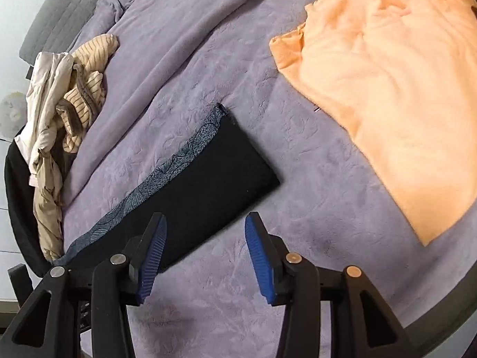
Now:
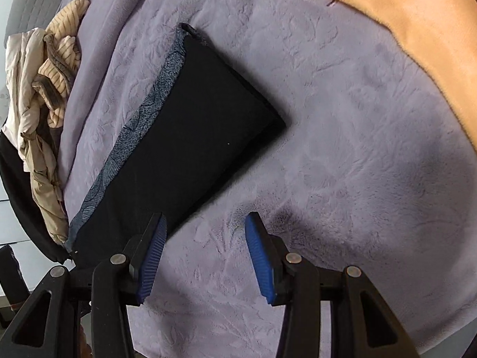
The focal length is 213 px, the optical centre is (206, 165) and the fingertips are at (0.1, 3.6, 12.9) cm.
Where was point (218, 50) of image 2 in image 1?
[241, 129]
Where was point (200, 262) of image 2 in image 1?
[213, 271]
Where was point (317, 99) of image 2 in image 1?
[299, 169]
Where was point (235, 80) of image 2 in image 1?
[252, 150]
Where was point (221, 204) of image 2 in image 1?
[234, 229]
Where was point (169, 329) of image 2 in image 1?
[169, 337]
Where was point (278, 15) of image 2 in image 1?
[283, 114]
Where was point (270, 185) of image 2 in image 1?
[268, 216]
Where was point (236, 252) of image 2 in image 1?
[243, 260]
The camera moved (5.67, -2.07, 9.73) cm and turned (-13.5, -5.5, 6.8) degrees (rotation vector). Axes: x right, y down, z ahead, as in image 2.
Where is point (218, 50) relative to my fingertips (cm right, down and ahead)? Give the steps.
Same point in image 1: (241, 129)
Lens distortion: significant, but it mostly cancels in the depth
With the camera's turn undone = (241, 129) rotated by (13.5, 5.5, -6.8) degrees = (258, 67)
Parallax in x = 258 - 218 = 40 px
Pixels from centre = 258 - 206 = 52 px
Depth = (focal length * move right - pixels from centre * move ahead) / parallax = (213 * 5.67 - 52 * 9.73) / 40 = (1207.71 - 505.96) / 40 = 701.75 / 40 = 17.5 cm
Right of the camera ~ 1.1 cm
Down from the camera ~ -10.5 cm
From the fingertips = (right, down, depth) - fingertips = (1.1, -10.5, 17.5) - (0.1, 3.6, 12.9) = (1.0, -14.1, 4.6) cm
Between the fingers? no
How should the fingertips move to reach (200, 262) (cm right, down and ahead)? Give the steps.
Same point in image 1: (213, 271)
Lens distortion: too large to triangulate
Depth by eye ~ 20.1 cm
Right of the camera ~ -0.6 cm
Down from the camera ~ 10.0 cm
From the fingertips = (right, down, depth) - fingertips = (-0.6, 10.0, 20.1) - (0.1, 3.6, 12.9) = (-0.7, 6.4, 7.2) cm
Between the fingers? no
